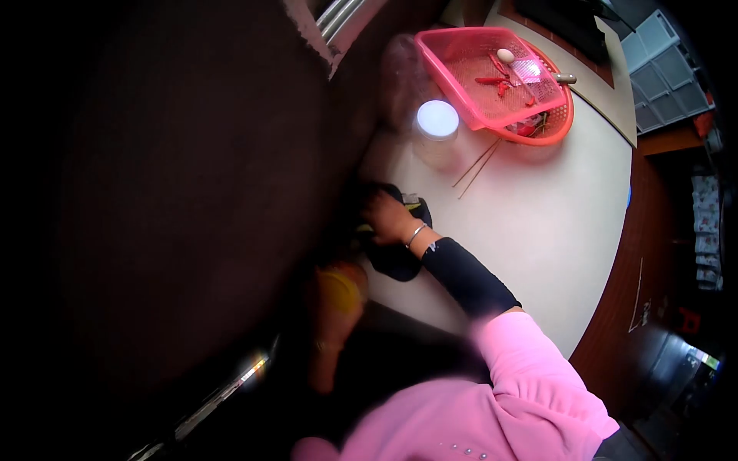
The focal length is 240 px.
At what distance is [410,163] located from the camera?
1.672 feet

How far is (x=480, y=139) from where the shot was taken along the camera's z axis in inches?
19.10

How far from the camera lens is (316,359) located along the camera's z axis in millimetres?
325

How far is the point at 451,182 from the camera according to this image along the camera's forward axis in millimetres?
505

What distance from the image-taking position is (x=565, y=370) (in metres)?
0.147

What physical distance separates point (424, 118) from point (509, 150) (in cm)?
27.2

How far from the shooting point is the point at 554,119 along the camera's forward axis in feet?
1.366

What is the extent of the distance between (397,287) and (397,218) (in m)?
0.159

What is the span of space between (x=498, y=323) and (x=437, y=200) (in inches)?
12.66

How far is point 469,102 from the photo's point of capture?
0.310 metres

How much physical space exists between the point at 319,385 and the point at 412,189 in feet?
1.415

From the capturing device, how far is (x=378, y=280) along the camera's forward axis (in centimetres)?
52.3

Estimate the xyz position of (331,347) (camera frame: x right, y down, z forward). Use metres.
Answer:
(-0.076, 0.177, 0.338)

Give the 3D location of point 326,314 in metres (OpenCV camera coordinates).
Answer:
(-0.084, 0.126, 0.354)

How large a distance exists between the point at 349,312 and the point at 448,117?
36.4cm

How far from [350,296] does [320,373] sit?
0.140m

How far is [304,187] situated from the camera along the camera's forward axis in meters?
0.313

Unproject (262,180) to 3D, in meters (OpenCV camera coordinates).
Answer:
(-0.124, -0.058, 0.223)
